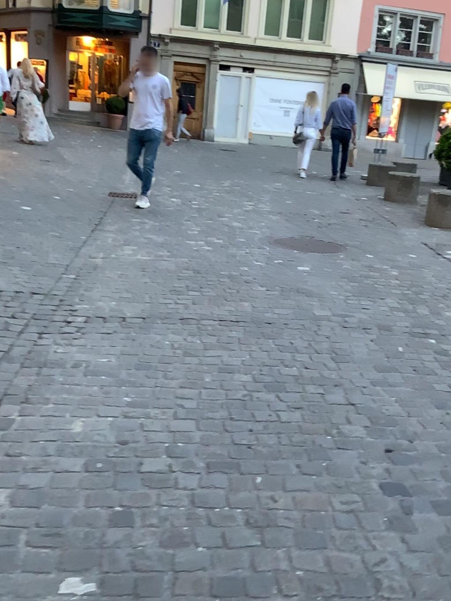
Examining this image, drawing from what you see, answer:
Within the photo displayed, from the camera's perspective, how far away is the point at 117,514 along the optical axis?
2111 millimetres

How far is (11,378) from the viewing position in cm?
308

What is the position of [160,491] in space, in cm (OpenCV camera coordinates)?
(-21, 61, 225)

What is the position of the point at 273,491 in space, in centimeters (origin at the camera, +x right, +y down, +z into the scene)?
(16, 63, 229)

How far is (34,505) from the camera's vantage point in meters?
2.15

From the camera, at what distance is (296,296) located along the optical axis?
4636 mm

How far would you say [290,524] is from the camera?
2113mm

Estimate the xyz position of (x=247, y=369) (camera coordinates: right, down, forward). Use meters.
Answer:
(0.10, 0.33, 3.34)

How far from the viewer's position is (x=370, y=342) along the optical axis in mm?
3844

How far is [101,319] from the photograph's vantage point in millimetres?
3941

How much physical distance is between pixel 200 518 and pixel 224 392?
97 cm

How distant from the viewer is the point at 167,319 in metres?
4.01

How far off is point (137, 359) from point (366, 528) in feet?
5.21

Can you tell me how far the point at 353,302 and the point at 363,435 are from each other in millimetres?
1955

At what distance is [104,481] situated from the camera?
7.51 feet
